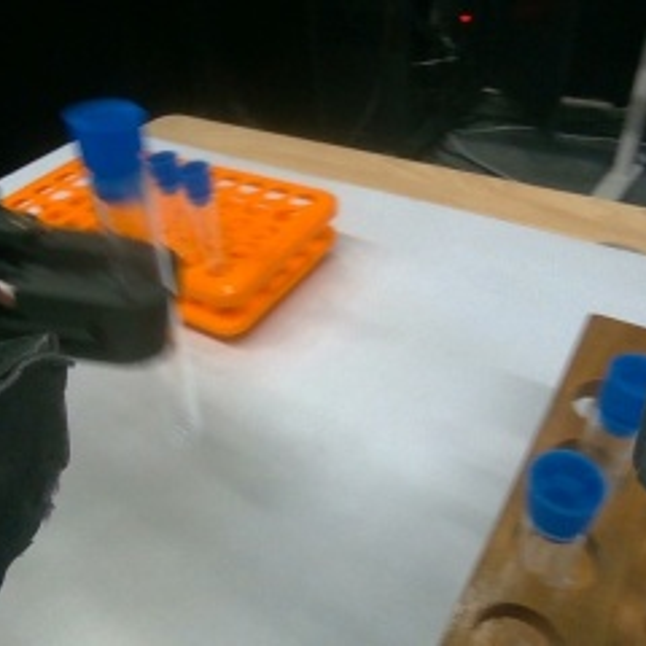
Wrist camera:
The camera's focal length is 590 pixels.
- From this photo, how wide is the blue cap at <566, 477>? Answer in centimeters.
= 1.6
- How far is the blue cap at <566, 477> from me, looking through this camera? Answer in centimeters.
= 13.3
